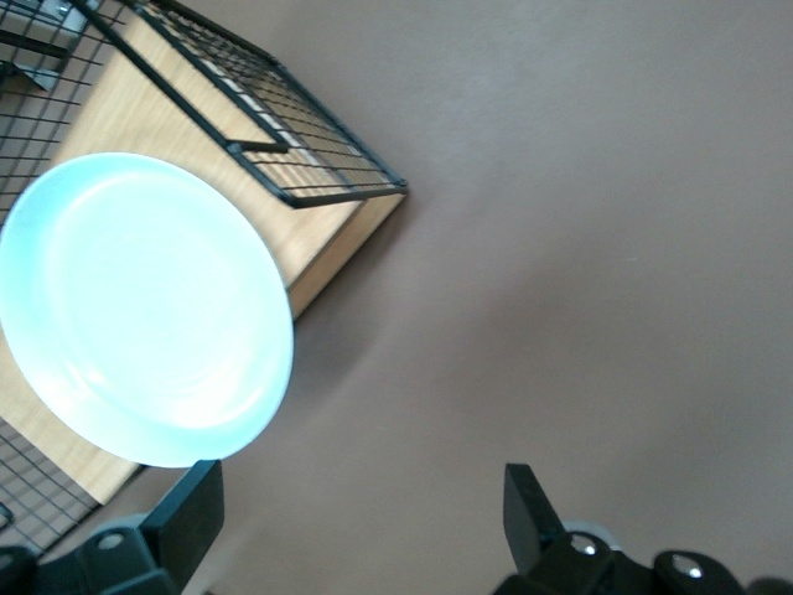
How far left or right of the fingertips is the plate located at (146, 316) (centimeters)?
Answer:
15 cm to the left
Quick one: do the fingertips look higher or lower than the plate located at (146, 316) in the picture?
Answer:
lower
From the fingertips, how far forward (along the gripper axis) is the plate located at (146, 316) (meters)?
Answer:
0.14 m
